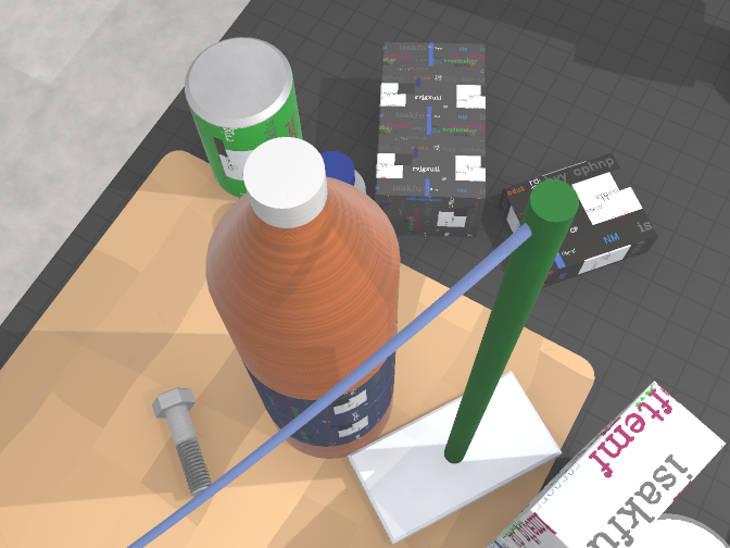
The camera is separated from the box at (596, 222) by 616 mm.
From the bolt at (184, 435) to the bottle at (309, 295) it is 262 mm.
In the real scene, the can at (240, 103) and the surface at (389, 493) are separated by 274 mm, point to point.
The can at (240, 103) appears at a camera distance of 561 mm.
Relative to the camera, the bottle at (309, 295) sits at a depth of 344 mm.
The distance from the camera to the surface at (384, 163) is 599 mm.
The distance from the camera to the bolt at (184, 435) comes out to 565 mm.
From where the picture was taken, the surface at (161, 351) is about 610 mm away.
